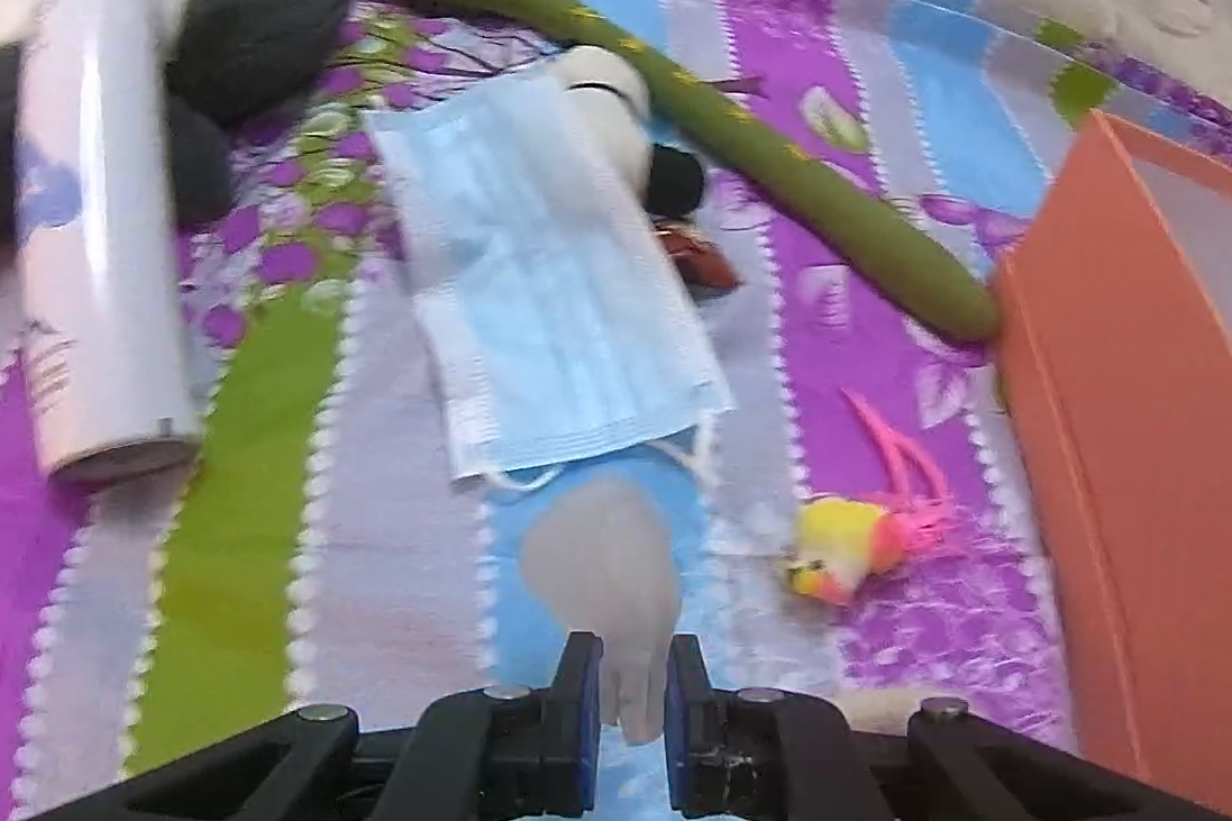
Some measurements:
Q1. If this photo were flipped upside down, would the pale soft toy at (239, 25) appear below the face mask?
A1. yes

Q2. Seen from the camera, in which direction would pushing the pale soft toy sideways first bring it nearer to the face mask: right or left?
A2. right

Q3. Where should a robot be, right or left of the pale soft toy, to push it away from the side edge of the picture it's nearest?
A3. left

